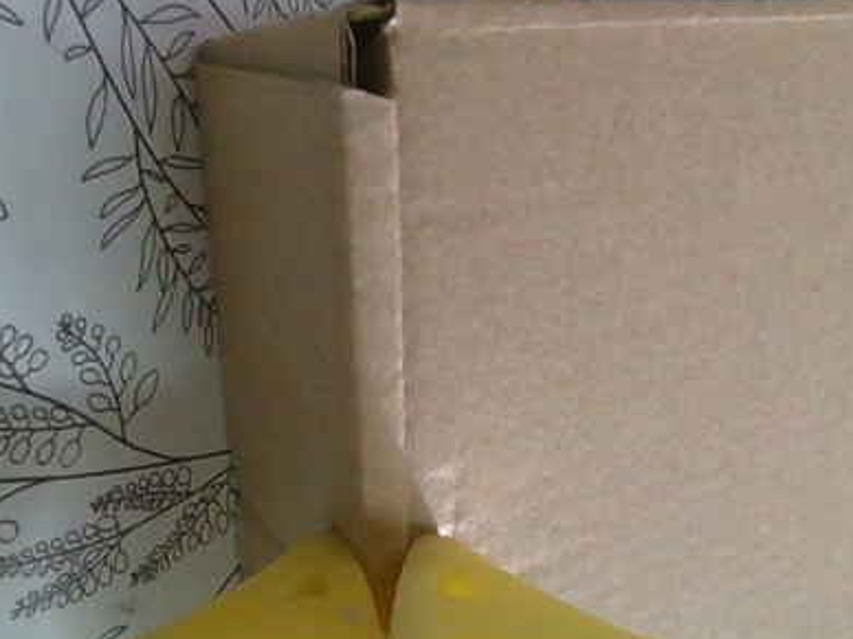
The lateral move that lines the hand up with the paper box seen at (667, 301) is 3.4 centimeters to the right.
In the camera picture, the jaws need to travel toward the paper box by going up.
The approach depth from the fingertips to the paper box is about 2.5 centimeters.
